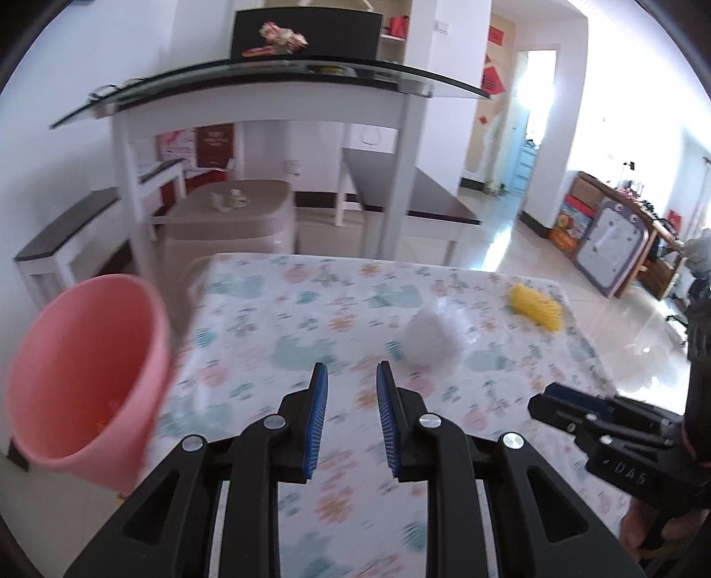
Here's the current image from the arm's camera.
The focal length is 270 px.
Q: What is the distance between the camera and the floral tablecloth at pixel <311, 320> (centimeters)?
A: 26.5
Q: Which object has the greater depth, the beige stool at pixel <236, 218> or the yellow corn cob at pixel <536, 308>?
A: beige stool
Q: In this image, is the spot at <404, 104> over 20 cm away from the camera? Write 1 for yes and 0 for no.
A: 1
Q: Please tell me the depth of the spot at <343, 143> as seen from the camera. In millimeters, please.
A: 1322
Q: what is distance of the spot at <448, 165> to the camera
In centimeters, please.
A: 159.7
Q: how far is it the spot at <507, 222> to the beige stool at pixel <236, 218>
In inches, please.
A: 96.0
